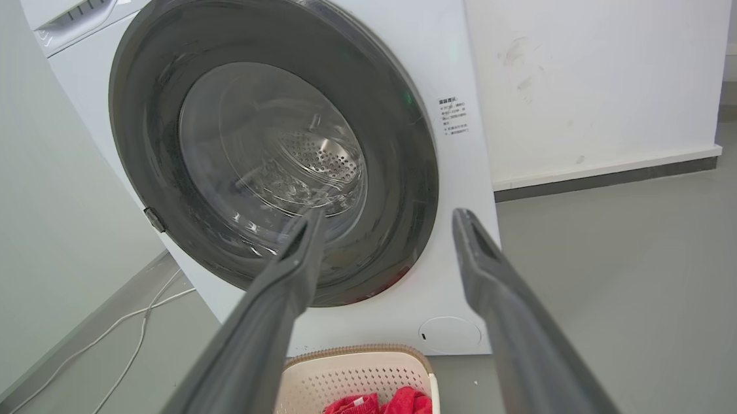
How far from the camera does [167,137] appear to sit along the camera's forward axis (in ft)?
1.634

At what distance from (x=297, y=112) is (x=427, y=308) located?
0.396m

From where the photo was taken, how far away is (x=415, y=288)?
558 mm

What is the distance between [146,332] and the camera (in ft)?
3.550

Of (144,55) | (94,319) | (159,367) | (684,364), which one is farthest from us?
(94,319)

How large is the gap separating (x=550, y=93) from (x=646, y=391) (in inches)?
28.56

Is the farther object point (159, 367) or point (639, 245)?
point (159, 367)

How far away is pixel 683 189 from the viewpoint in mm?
847

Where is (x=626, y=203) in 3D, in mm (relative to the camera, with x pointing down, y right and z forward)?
(-11, 735, 879)

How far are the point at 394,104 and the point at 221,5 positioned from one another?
0.212 metres

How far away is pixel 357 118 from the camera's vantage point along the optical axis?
38.5 centimetres

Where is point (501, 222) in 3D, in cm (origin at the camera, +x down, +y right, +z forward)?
(4.9, 41.2, 99.0)

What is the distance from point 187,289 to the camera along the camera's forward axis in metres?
1.233

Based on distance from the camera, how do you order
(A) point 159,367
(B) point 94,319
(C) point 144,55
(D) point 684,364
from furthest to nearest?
(B) point 94,319
(A) point 159,367
(D) point 684,364
(C) point 144,55

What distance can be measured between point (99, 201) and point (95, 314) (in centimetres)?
40.0

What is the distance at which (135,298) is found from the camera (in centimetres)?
126.9

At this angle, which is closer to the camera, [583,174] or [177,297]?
[583,174]

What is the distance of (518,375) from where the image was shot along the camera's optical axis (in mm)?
65

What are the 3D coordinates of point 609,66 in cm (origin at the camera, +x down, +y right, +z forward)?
(-37.2, 63.4, 80.6)

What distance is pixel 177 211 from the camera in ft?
1.809

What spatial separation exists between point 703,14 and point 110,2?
1220mm

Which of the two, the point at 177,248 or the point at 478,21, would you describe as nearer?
the point at 177,248

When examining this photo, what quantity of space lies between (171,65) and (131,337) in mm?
1046
